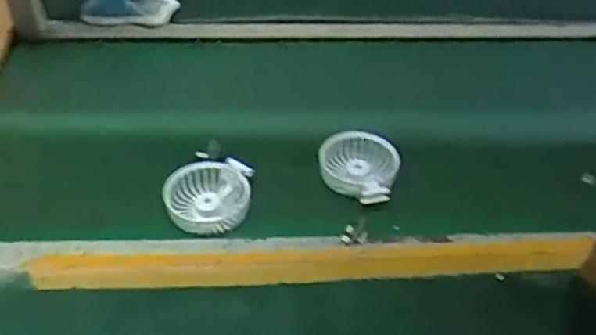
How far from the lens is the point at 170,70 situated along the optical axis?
133.7cm

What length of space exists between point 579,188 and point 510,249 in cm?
21.4

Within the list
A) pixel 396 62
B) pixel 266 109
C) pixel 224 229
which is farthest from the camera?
pixel 266 109

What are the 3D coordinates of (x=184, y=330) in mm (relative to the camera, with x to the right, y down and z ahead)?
(-105, 150, 578)

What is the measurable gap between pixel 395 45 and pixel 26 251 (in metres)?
0.667

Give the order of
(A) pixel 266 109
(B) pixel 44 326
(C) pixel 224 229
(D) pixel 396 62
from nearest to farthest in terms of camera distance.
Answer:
(B) pixel 44 326 → (C) pixel 224 229 → (D) pixel 396 62 → (A) pixel 266 109

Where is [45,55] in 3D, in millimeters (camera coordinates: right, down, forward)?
(-364, -162, 908)

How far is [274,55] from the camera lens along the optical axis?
1212 mm

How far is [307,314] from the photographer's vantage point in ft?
1.912

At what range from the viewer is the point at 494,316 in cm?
62.4

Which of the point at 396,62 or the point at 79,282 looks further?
the point at 396,62

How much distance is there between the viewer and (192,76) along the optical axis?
1325 millimetres

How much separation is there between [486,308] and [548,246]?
110 mm

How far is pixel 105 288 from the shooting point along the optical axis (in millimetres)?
604

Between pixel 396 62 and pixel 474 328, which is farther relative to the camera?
pixel 396 62

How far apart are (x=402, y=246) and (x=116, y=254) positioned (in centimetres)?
29.4

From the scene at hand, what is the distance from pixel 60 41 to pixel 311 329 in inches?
23.00

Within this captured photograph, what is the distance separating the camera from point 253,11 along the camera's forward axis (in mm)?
1144

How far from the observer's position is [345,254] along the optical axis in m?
0.642

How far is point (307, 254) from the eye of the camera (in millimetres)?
646

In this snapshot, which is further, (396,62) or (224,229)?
(396,62)

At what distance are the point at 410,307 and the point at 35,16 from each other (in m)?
0.630

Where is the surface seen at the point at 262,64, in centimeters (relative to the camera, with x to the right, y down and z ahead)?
(-7.1, -20.4, 124.7)
